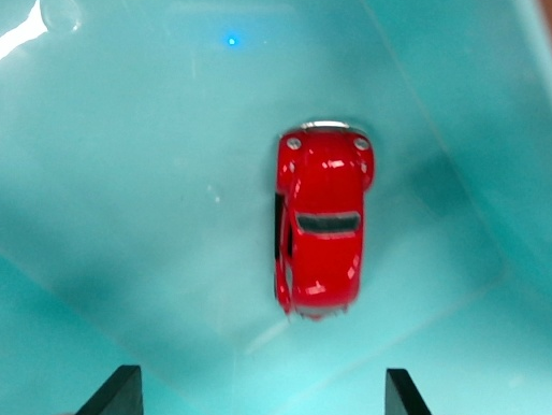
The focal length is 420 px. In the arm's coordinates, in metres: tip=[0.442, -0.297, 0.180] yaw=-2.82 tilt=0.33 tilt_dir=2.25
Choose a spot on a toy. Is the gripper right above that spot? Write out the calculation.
Toy: pixel (324, 179)
Where the gripper would land: (256, 257)
Gap right in the image ≈ 0.035 m
Gap up in the image ≈ 0.058 m
Image right, in the arm's axes = (cos(yaw), sin(yaw)) = (cos(-2.82), sin(-2.82)) = (-0.949, -0.316)
Image up, in the arm's axes = (-sin(yaw), cos(yaw)) = (0.316, -0.949)
Move = gap right · image right + gap up · image up = 0.035 · (-0.949, -0.316) + 0.058 · (0.316, -0.949) = (-0.015, -0.066) m
New position = tip + move = (0.442, -0.297) + (-0.015, -0.066) = (0.427, -0.363) m
Distance to move = √((-0.015)² + (-0.066)²) = 0.068 m
Lined up (within 0.02 m)? 0.068 ≥ 0.02, so no
